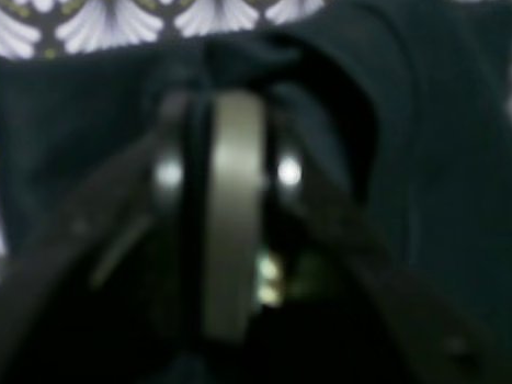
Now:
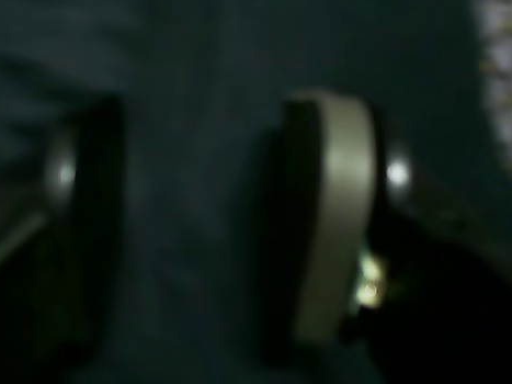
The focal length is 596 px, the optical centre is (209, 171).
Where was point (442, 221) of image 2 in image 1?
on the gripper
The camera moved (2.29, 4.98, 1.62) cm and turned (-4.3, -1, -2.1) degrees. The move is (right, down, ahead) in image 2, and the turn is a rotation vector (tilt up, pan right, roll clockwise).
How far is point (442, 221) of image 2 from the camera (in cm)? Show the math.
Same point in image 1: it moves with the camera, so can't triangulate
Depth by eye ≈ 8.6 cm
